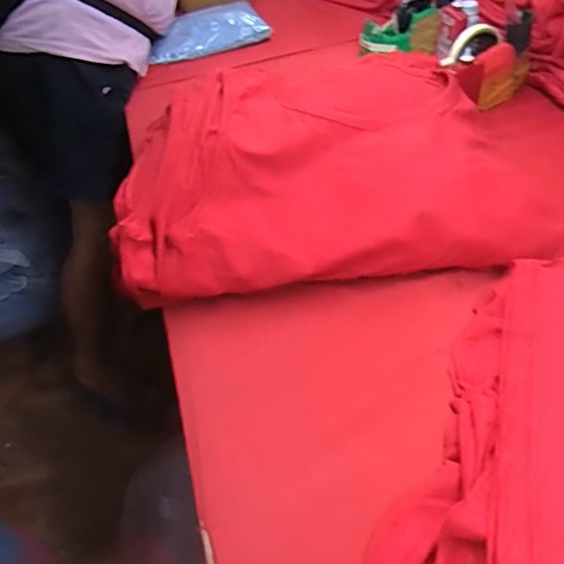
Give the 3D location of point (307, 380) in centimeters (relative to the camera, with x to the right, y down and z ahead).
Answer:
(2.6, 10.3, 55.5)

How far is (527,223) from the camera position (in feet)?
1.998

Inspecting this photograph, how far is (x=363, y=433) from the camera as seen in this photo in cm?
51.6

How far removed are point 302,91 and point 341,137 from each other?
10.1 centimetres

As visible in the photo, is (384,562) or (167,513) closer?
(384,562)

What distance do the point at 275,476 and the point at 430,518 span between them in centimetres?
14.0

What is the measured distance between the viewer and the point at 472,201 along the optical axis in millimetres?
608

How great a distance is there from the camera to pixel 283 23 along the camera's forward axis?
1.175 metres

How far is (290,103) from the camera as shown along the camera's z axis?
0.674 m

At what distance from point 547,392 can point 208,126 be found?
461mm

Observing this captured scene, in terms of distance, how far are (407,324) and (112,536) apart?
881 millimetres

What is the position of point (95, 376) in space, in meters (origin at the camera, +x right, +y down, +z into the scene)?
(-0.514, 0.259, 1.453)

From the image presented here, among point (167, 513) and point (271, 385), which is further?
point (167, 513)

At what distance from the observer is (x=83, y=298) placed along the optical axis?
1.376 metres

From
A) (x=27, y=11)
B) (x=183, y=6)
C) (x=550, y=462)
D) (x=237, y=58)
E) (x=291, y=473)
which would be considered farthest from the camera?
(x=183, y=6)

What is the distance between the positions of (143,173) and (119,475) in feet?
3.479

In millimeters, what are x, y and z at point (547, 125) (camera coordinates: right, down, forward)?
(401, -237, 812)

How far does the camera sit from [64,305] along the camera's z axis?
4.793 feet

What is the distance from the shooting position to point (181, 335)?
0.586m

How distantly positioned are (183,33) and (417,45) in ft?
1.618

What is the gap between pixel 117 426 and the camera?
1.440 metres

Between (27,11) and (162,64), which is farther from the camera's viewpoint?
(162,64)

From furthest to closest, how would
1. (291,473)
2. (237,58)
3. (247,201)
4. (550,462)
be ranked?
(237,58)
(247,201)
(291,473)
(550,462)
